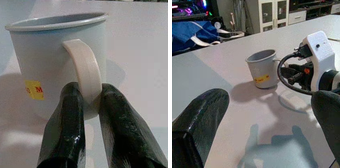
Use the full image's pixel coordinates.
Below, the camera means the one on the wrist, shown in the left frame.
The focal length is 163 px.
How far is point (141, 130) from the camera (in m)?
0.062
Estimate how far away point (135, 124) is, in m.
0.063
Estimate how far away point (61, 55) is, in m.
0.109
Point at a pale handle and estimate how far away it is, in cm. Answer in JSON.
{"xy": [85, 71], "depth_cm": 8.1}
